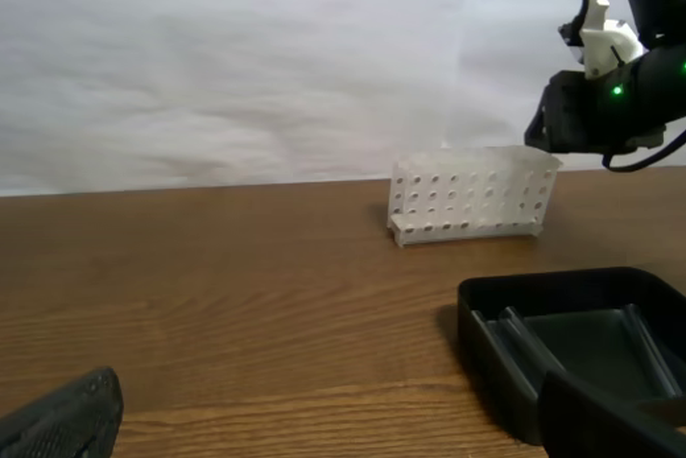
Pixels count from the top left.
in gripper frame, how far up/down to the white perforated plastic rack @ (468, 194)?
Down: 0.093 meters.
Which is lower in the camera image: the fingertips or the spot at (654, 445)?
The spot at (654, 445).
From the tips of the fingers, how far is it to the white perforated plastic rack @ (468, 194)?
0.418 meters.
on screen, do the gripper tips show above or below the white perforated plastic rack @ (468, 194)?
Below.
